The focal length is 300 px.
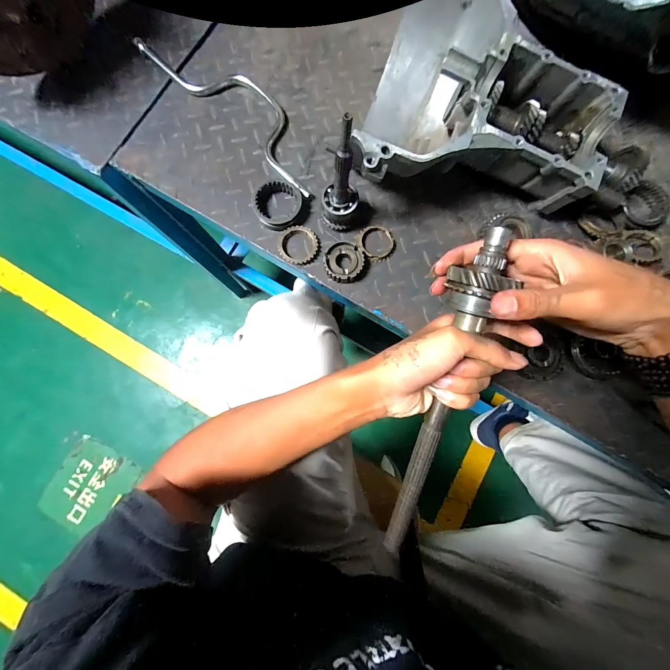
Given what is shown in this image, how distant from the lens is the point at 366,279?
44.1 centimetres

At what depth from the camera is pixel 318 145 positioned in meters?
0.47

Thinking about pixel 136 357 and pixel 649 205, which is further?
pixel 136 357

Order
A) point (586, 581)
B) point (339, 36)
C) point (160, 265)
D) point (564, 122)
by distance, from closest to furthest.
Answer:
point (586, 581)
point (564, 122)
point (339, 36)
point (160, 265)

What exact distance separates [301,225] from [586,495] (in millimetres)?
579

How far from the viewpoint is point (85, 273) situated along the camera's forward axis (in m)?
1.13

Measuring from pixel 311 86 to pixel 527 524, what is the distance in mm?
742

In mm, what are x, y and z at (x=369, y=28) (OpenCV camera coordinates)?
(57, -503, 498)

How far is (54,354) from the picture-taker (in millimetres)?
1244

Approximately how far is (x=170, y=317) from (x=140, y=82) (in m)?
0.79

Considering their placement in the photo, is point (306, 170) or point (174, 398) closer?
point (306, 170)

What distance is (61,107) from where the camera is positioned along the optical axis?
0.48 metres

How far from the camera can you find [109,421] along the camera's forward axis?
3.463 ft

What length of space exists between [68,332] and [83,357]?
13.2 centimetres

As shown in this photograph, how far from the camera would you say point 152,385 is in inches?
43.55

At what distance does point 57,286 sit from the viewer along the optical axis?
1.15 meters

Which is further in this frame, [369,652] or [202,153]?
[202,153]

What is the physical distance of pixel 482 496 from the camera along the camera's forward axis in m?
1.01

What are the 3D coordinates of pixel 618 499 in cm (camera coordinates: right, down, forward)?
(39.0, 22.7, 41.7)

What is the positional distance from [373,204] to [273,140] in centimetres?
18.1

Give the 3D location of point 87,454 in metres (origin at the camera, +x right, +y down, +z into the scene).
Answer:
(-0.881, 0.427, 1.080)

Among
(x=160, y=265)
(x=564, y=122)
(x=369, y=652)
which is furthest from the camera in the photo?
(x=160, y=265)

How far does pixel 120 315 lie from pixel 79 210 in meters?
0.37
